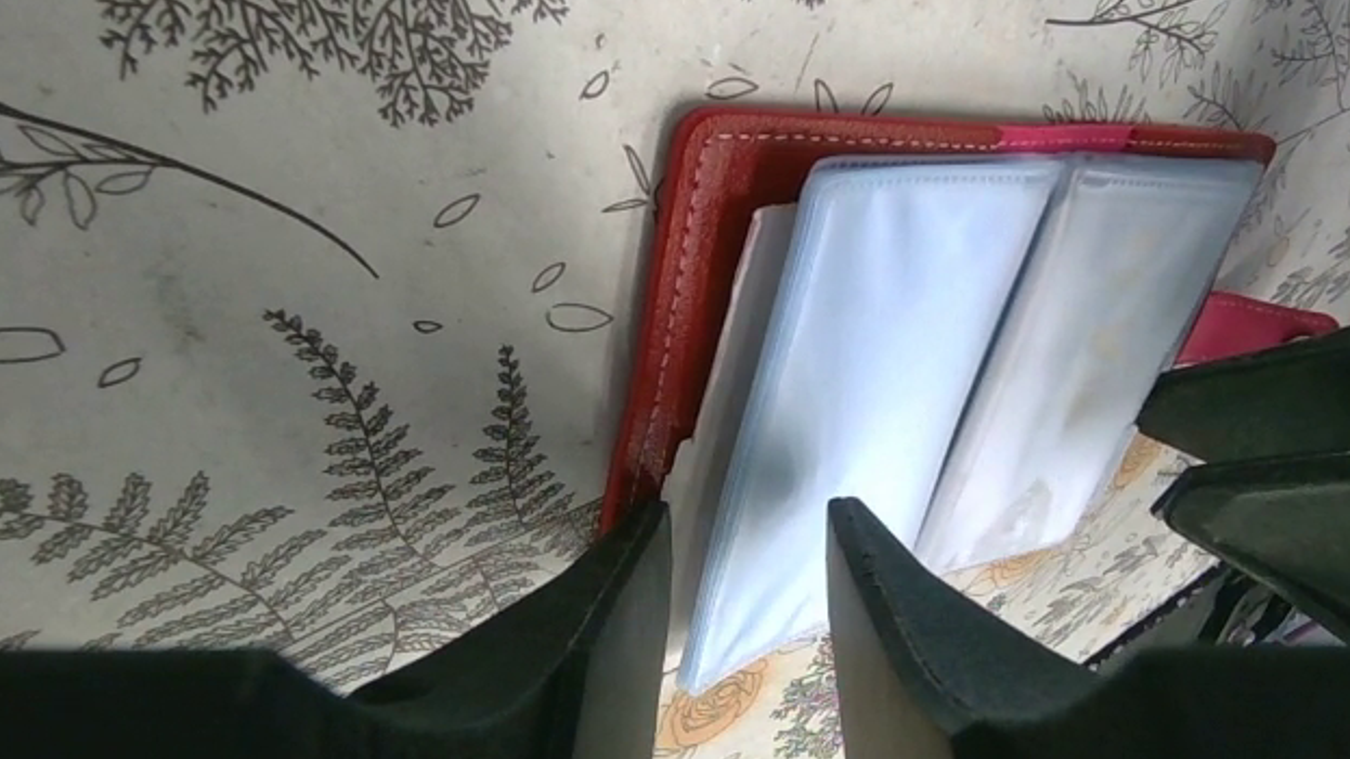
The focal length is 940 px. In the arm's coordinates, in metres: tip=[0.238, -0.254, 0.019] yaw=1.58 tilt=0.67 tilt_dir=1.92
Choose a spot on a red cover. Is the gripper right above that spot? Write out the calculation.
Red cover: pixel (705, 204)
Going straight down, the gripper lands at: (749, 504)
Gap right in the image: about -0.002 m
Gap up in the image: about 0.051 m
Image right, in the arm's axes = (cos(yaw), sin(yaw)) = (cos(1.58), sin(1.58)) = (-0.009, 1.000)
Image up, in the arm's axes = (-sin(yaw), cos(yaw)) = (-1.000, -0.009)
Move = gap right * image right + gap up * image up = -0.002 * (-0.009, 1.000) + 0.051 * (-1.000, -0.009) = (-0.051, -0.002) m
Goal = tip + move = (0.238, -0.254) + (-0.051, -0.002) = (0.187, -0.256) m
Length of the move = sqrt((-0.051)^2 + (-0.002)^2) = 0.051 m
Lined up (within 0.02 m)? 0.051 >= 0.02, so no
